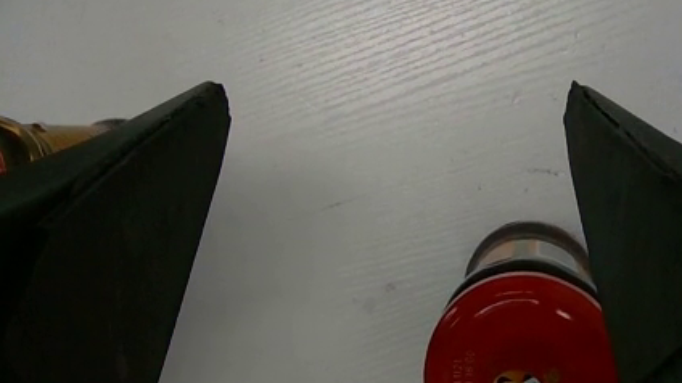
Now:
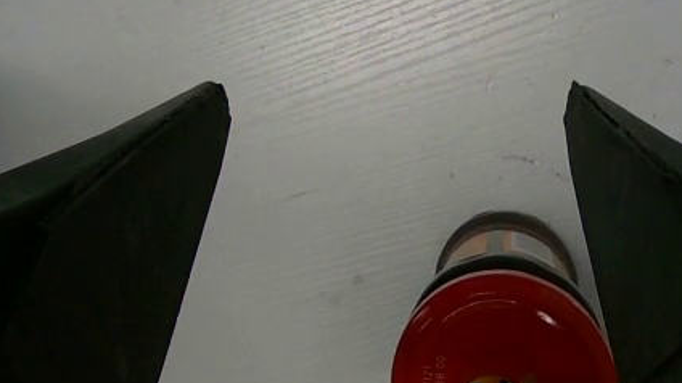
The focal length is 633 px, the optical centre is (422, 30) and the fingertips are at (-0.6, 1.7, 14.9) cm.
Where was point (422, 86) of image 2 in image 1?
[451, 101]
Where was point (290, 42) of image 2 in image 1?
[326, 60]
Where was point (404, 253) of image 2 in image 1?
[435, 261]
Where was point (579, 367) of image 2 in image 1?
[598, 362]
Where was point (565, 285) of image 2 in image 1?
[585, 287]
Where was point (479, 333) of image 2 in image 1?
[505, 329]
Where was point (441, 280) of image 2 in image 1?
[469, 282]
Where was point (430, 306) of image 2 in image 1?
[459, 305]
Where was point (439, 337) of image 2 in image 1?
[468, 333]
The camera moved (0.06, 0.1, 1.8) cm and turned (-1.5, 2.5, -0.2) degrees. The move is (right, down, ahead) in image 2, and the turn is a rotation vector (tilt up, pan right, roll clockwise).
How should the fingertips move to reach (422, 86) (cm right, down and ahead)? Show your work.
Same point in image 1: (451, 101)
Lens distortion: small
With the camera's turn undone = (451, 101) rotated by (1.5, -2.5, 0.2) degrees = (423, 84)
Shift in y = 84 − 86 = -2 px, too small to triangulate
Depth by eye ≈ 32.8 cm
Right of the camera = (x − centre x) × depth / focal length = (422 − 422) × 32.8 / 633 = 0.0 cm
Down from the camera = (y − centre y) × depth / focal length = (86 − 30) × 32.8 / 633 = 2.9 cm
From the fingertips = (right, down, depth) − fingertips = (0.0, 2.9, 32.8) − (-0.6, 1.7, 14.9) = (0.6, 1.2, 17.9) cm
Would the fingertips close on that exact spot? no
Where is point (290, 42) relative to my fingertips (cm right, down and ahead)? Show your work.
Same point in image 1: (326, 60)
Lens distortion: small
With the camera's turn undone = (326, 60) rotated by (1.5, -2.5, 0.2) degrees = (298, 43)
Shift in x = 298 − 290 = 8 px, too small to triangulate
Depth by eye ≈ 34.0 cm
Right of the camera = (x − centre x) × depth / focal length = (290 − 422) × 34.0 / 633 = -7.1 cm
Down from the camera = (y − centre y) × depth / focal length = (42 − 30) × 34.0 / 633 = 0.6 cm
From the fingertips = (right, down, depth) − fingertips = (-7.1, 0.6, 34.0) − (-0.6, 1.7, 14.9) = (-6.5, -1.1, 19.1) cm
Would the fingertips close on that exact spot? no
